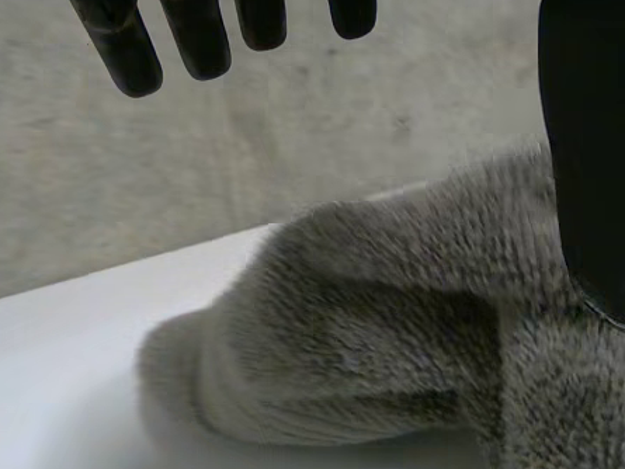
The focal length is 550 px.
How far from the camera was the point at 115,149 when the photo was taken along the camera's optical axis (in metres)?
0.525

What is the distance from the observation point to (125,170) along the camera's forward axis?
531 millimetres

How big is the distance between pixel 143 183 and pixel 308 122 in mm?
181

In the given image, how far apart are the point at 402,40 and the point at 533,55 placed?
20.9cm

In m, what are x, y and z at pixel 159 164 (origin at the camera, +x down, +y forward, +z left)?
(-0.068, 0.542, 0.147)

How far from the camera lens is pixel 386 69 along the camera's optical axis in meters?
0.623

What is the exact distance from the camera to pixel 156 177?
0.543m

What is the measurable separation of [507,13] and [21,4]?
545 mm

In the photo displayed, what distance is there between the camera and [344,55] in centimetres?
60.0

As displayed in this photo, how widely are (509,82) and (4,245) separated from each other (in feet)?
1.965

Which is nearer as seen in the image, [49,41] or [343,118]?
[49,41]

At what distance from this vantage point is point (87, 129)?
51.2 cm

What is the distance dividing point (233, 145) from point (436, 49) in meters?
0.275

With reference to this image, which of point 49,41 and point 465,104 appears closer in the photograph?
point 49,41

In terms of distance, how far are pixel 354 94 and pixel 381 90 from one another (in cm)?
3.5

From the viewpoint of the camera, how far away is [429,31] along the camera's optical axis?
2.090 feet

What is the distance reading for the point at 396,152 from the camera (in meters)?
0.647

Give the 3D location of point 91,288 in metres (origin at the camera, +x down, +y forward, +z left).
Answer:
(0.045, 0.486, 0.186)

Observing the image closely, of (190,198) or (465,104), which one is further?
(465,104)

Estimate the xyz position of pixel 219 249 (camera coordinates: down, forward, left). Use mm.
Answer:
(14, 546, 89)

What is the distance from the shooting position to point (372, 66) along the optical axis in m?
0.616
